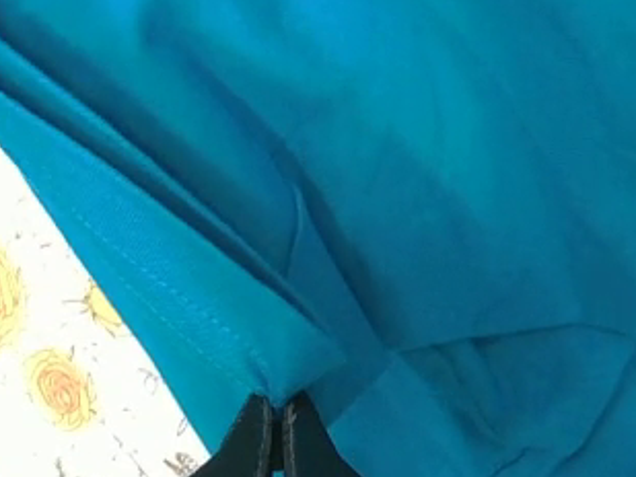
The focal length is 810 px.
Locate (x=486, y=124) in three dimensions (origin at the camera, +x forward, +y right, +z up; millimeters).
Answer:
(157, 32, 21)

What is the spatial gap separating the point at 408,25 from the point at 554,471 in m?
0.096

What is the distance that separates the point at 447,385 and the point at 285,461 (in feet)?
0.242

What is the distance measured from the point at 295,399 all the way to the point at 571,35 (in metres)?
0.080

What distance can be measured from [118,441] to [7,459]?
54 millimetres

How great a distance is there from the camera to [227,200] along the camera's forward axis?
176mm

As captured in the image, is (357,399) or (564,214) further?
(357,399)

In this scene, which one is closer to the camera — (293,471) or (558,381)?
(293,471)

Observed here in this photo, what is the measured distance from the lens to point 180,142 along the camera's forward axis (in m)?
0.178

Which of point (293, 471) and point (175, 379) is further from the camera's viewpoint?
point (175, 379)

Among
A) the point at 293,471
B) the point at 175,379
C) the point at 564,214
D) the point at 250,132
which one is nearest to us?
the point at 293,471

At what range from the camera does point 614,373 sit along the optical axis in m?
0.160

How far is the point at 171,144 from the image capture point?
0.178 meters

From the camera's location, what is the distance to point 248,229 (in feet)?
0.572

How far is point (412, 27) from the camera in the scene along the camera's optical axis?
0.158 metres

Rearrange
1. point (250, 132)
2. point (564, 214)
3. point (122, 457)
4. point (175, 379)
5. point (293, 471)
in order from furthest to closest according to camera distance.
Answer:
1. point (122, 457)
2. point (175, 379)
3. point (250, 132)
4. point (564, 214)
5. point (293, 471)

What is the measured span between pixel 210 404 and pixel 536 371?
85 mm

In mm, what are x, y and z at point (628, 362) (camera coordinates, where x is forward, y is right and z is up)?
(159, 61, -25)

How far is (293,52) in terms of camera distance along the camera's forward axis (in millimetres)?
168

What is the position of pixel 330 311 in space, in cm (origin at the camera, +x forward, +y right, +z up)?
(17.3, 0.3, -1.6)

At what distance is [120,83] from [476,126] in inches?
3.09

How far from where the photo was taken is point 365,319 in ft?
0.569

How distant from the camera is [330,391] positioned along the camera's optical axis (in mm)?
171
